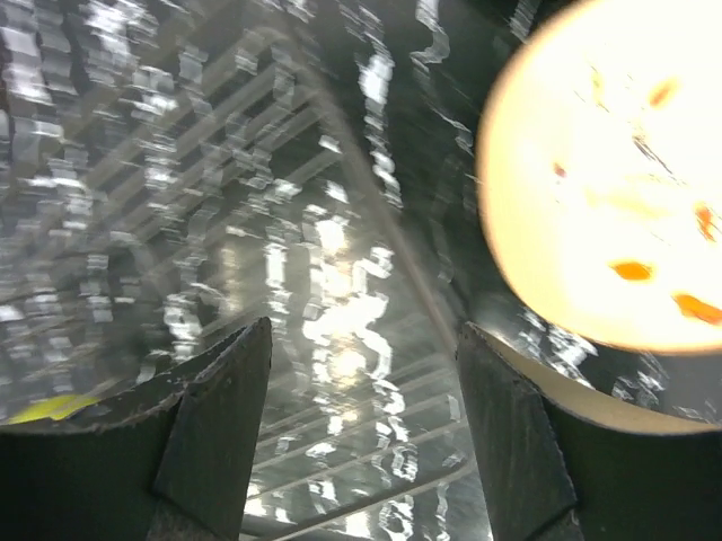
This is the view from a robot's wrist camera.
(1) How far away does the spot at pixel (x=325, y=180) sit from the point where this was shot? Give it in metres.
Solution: ~0.324 metres
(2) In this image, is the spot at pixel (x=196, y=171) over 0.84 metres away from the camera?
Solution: Nope
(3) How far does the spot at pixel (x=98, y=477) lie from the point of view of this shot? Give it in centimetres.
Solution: ~5.6 centimetres
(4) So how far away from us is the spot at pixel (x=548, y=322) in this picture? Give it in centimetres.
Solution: ~29.3 centimetres
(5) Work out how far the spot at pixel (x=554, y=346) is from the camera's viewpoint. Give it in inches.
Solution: ~11.6 inches
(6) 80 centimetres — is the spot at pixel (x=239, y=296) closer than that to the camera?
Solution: Yep
